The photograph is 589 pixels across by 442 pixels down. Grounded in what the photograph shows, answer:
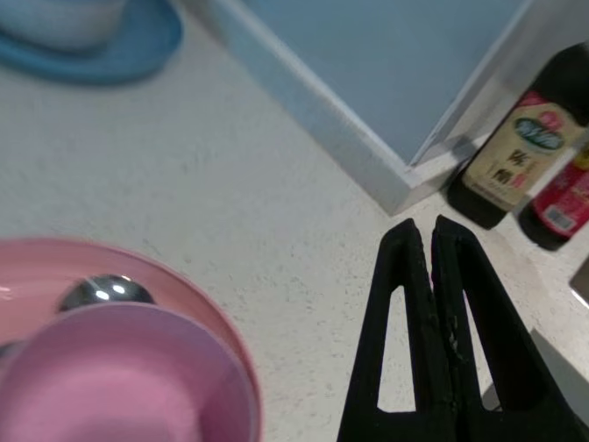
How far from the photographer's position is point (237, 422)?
29.6 centimetres

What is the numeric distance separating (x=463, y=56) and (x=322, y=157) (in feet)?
0.508

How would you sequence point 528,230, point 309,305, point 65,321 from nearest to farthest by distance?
point 65,321, point 309,305, point 528,230

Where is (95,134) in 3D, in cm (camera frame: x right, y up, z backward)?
(-13.9, 6.0, -43.9)

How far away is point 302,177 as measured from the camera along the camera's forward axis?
1.646 feet

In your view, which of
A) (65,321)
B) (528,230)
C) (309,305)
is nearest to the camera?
(65,321)

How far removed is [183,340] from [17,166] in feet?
0.572

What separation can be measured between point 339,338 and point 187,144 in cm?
19.5

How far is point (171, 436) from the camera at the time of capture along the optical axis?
30.2 centimetres

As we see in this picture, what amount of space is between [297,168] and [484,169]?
0.175 metres

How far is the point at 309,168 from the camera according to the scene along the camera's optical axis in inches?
20.21

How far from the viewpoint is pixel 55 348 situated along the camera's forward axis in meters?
0.293

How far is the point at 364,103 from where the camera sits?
1.697ft

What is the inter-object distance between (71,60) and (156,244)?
0.545 feet

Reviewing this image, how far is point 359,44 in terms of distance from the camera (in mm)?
501

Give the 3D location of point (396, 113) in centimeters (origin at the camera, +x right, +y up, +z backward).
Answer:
(9.0, 9.4, -49.9)

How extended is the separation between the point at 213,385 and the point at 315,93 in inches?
12.15

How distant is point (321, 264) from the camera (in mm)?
441

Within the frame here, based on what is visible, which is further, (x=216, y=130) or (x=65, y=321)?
(x=216, y=130)

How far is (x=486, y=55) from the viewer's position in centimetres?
43.1

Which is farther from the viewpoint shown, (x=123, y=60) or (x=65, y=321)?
(x=123, y=60)

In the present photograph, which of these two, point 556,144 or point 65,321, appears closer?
point 65,321

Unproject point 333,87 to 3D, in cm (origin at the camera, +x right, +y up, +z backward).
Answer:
(3.8, 12.2, -53.3)
